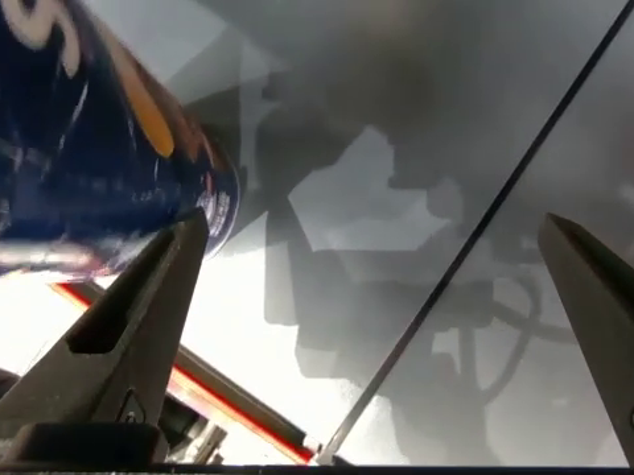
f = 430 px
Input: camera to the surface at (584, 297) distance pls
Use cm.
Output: Depth: 9.7 cm.
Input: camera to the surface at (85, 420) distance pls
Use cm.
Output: Depth: 6.5 cm.
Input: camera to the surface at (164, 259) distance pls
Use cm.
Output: Depth: 9.9 cm.
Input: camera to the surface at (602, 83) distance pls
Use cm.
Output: Depth: 19.3 cm.
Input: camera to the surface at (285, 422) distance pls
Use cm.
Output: Depth: 18.5 cm.
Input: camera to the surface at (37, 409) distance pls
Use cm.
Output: Depth: 6.7 cm.
